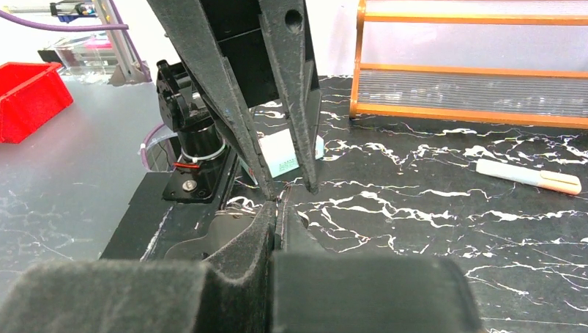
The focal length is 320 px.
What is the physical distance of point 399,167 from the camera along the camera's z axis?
451mm

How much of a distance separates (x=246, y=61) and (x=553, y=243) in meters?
0.39

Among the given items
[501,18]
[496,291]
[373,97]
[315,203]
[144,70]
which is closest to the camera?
[496,291]

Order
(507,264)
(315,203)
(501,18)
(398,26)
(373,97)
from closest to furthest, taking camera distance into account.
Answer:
(507,264) → (315,203) → (501,18) → (373,97) → (398,26)

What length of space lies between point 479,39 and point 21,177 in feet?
2.72

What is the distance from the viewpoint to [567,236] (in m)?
0.35

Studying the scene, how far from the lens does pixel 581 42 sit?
0.59m

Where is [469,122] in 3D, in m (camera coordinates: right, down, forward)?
(0.294, -0.073, 0.528)

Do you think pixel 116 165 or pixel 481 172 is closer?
pixel 481 172

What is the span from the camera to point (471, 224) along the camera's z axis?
37.2 centimetres

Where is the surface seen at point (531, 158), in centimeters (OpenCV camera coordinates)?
(34.3, -1.1, 45.2)

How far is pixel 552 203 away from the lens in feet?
1.28

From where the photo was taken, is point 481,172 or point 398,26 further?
point 398,26

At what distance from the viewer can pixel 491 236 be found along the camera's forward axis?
1.173ft

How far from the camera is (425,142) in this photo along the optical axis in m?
0.49

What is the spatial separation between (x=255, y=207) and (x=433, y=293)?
0.38 metres

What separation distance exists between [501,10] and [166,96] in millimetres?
560

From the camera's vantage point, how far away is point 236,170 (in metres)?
0.46

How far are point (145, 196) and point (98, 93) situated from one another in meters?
0.38

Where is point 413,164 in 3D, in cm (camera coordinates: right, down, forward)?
(17.1, -0.3, 45.5)

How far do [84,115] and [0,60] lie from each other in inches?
18.40

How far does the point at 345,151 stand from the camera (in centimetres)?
48.6

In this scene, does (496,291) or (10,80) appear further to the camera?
(10,80)
